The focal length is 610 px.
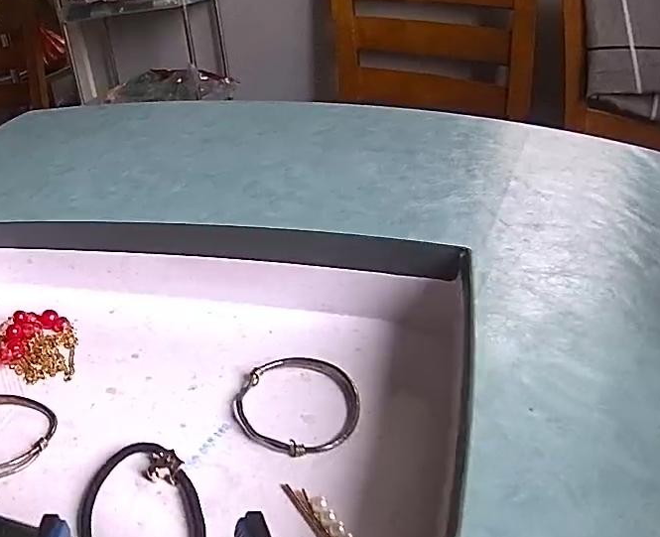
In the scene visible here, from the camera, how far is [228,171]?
446 millimetres

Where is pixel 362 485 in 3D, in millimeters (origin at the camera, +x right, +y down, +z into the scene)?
(13, 72, 197)

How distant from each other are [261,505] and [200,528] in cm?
2.2

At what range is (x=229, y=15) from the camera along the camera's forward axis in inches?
51.60

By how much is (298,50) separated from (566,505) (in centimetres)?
127.2

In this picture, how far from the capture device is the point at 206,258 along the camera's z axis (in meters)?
0.283

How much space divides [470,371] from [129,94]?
126.2 cm

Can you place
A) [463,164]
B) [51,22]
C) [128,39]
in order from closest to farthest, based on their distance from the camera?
1. [463,164]
2. [128,39]
3. [51,22]

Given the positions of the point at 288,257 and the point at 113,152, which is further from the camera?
the point at 113,152

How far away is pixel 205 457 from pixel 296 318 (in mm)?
91

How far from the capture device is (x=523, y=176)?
1.443 feet

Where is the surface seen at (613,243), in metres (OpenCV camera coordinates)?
(0.181, -0.023, 0.357)

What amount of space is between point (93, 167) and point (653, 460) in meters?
0.447

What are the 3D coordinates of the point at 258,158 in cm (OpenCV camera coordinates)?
(-5.2, -8.5, 46.5)

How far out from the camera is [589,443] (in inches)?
8.61

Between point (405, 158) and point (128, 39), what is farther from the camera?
point (128, 39)

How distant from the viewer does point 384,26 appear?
3.844 ft

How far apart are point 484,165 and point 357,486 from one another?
0.319m

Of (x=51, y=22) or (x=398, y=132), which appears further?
(x=51, y=22)

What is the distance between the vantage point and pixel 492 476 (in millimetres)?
205

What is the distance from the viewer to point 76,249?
0.294 metres

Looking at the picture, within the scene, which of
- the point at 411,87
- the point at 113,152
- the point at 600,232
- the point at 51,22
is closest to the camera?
the point at 600,232

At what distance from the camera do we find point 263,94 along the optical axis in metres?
1.401
